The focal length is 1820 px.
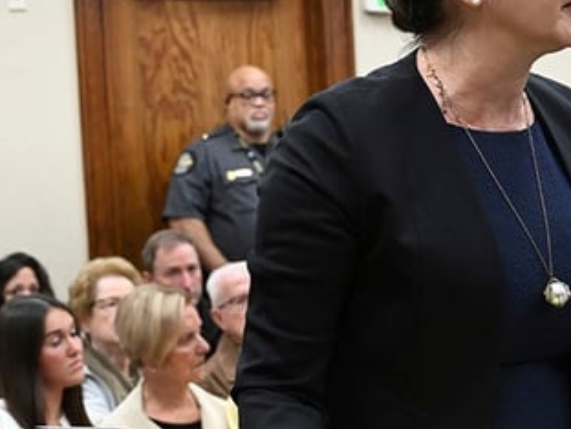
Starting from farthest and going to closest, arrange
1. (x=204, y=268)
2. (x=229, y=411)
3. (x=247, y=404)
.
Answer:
(x=204, y=268)
(x=229, y=411)
(x=247, y=404)

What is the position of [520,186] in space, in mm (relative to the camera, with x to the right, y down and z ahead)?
(256, -31, 1984)

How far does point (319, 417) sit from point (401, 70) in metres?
0.40

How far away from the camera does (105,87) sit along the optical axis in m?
6.90

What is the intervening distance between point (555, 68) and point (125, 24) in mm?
1888

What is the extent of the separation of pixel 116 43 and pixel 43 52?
1.18 ft

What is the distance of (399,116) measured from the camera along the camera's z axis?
6.43 ft

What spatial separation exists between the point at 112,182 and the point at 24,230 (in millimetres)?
417

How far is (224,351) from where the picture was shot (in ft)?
15.3

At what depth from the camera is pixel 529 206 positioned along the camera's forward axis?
1973mm

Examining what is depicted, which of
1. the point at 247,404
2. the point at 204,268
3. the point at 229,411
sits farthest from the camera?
the point at 204,268

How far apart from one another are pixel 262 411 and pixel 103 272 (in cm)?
359

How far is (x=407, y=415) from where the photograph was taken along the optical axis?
1.91 meters

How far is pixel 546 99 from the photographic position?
2095 millimetres

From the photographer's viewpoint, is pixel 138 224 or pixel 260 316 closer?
pixel 260 316

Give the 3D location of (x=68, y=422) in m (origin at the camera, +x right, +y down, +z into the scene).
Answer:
(-0.49, 0.47, 4.11)

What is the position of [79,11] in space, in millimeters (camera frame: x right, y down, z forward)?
(-769, -755, 6823)

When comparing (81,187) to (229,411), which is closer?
(229,411)

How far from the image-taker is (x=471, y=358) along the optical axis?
1.88 m

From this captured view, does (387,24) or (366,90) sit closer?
(366,90)

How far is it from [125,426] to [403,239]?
7.33 feet

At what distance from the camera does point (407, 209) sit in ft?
6.23

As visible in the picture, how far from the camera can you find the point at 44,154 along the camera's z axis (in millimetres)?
6748
